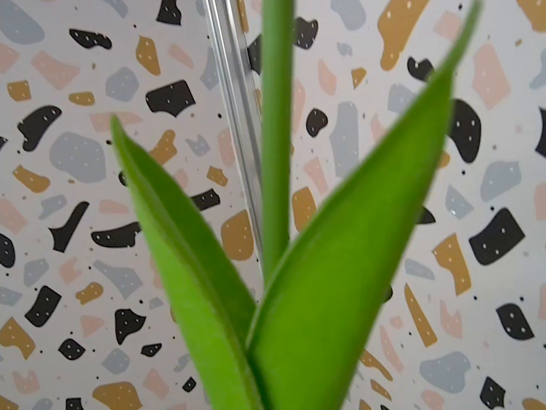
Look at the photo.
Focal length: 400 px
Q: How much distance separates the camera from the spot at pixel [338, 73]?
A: 40.2 cm
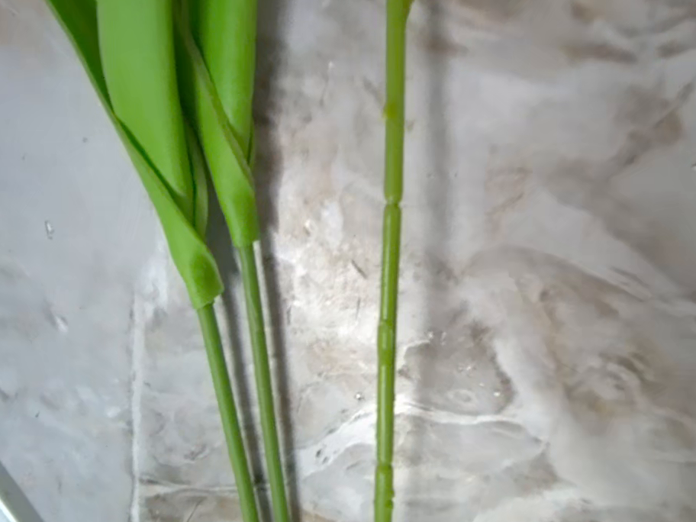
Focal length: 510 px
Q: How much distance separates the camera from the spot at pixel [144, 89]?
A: 14.6 cm
